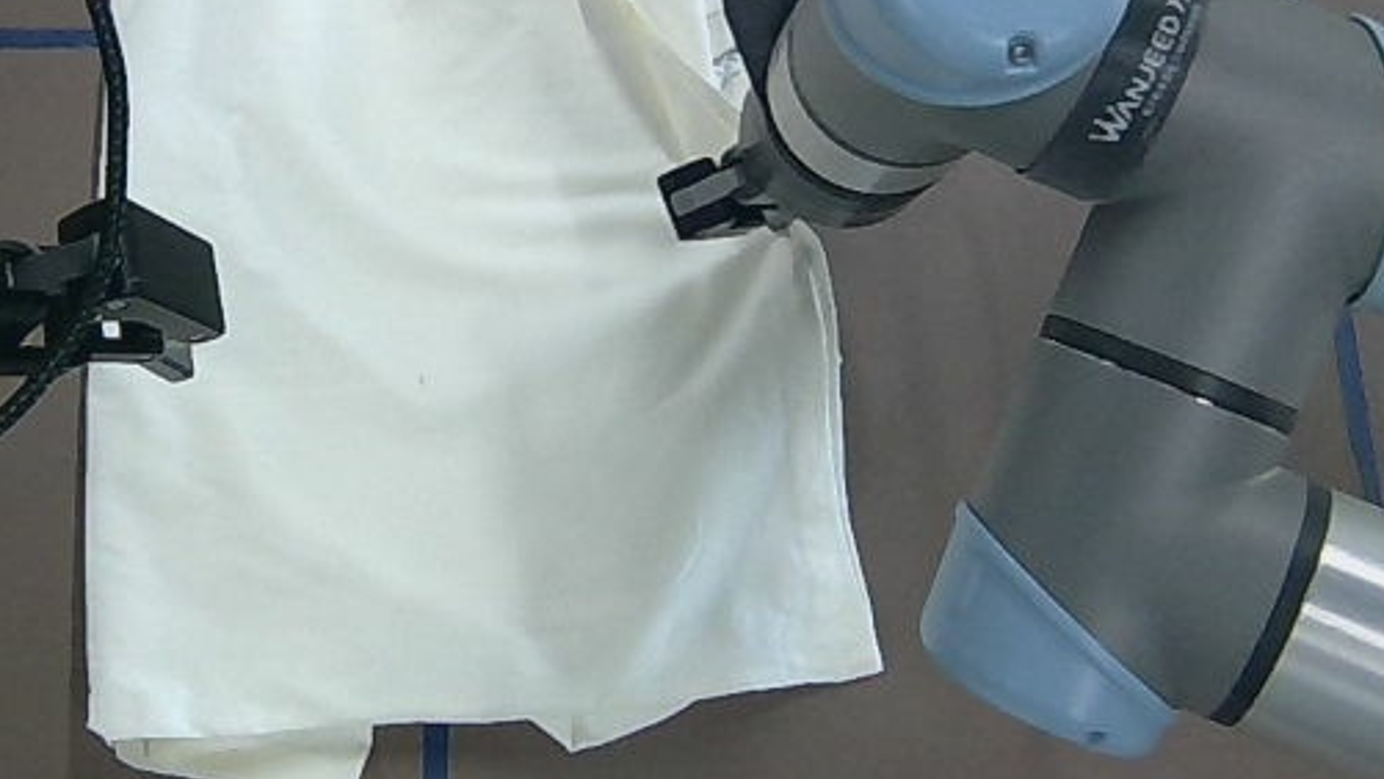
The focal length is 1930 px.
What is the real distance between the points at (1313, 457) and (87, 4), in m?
0.582
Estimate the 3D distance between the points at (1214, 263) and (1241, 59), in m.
0.057
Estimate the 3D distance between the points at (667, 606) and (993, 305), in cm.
20.8
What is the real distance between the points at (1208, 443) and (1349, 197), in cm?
7.7
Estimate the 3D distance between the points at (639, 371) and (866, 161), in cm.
22.7
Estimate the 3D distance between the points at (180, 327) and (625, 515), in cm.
31.2
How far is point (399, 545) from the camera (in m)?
0.789
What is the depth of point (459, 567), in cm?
79.0
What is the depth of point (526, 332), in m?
0.836
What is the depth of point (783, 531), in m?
0.807
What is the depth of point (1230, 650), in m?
0.532
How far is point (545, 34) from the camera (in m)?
0.888
